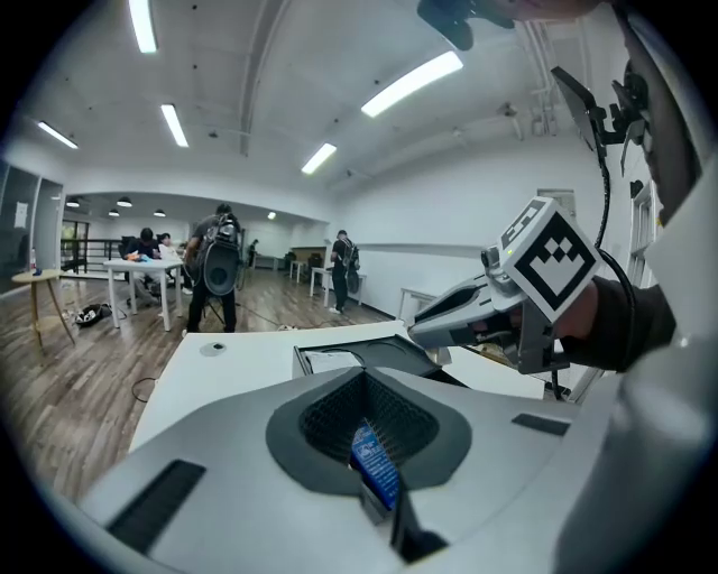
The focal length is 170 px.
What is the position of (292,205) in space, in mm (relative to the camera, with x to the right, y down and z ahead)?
(-1791, -2086, 4039)

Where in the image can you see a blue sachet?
(374, 463)

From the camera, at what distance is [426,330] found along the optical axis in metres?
0.166

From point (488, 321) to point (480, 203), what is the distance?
8.279 feet

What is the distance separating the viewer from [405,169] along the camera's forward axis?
2.791 m

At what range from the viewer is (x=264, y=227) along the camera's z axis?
4.750 metres

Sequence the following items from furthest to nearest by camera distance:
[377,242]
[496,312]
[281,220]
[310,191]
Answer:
[281,220] > [310,191] > [377,242] > [496,312]

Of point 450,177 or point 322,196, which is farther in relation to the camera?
point 322,196

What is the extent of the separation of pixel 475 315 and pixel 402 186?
340.2cm

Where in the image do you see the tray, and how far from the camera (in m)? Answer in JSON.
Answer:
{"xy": [380, 351], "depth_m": 0.323}

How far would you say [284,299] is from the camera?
342.1 centimetres

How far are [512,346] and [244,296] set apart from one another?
392.3cm

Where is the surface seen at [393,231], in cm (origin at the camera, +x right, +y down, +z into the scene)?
(61.4, -101.5, 309.5)

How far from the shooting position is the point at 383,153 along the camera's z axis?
2750 millimetres

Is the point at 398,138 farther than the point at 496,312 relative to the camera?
Yes

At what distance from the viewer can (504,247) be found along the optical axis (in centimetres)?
11.5

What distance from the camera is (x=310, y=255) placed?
17.092 ft

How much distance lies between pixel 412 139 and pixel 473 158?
107.2 centimetres

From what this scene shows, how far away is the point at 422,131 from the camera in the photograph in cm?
202.7
